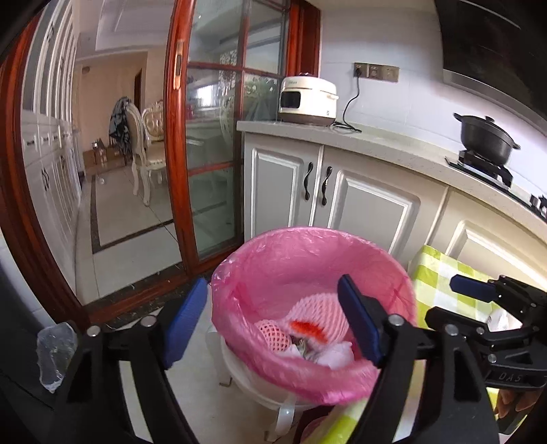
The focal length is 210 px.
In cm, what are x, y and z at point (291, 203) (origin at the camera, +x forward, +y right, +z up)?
(75.5, 6.6, 7.6)

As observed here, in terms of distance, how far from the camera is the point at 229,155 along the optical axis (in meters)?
1.016

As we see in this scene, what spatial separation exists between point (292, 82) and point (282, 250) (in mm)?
780

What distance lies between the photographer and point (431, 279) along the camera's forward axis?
12.51 inches

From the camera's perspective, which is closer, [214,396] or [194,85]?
[214,396]

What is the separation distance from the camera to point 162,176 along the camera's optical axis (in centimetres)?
230.8

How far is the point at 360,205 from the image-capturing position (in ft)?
1.865

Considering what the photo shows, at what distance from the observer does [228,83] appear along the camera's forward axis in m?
0.805

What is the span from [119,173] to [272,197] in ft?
11.194

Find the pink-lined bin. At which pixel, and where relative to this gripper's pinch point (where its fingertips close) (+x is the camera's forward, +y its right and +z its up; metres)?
(307,273), offset (0.221, 0.060, -0.049)

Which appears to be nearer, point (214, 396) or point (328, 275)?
point (328, 275)

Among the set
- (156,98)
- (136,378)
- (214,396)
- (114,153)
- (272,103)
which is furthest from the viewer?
(114,153)

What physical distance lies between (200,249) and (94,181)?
3098 millimetres

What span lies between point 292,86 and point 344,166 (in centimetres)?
48.2

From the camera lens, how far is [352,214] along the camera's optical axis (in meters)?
0.600

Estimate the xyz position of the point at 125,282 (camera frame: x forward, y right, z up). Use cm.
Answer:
(97.4, -86.0, -33.9)

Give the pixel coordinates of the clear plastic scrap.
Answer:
[55, 355]

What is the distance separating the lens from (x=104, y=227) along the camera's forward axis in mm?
1435

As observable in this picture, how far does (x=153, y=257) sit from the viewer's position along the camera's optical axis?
1204 millimetres
